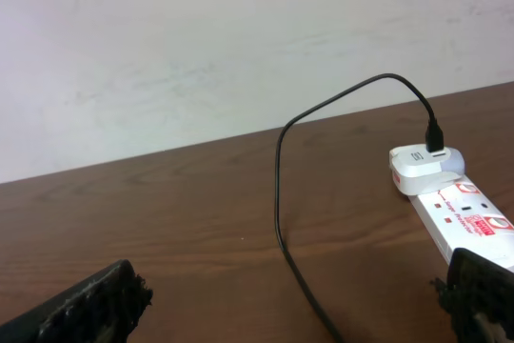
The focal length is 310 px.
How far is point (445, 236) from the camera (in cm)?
27.4
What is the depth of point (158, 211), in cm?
45.7
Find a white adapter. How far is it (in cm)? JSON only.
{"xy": [426, 171], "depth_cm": 31.5}
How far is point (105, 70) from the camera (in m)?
0.566
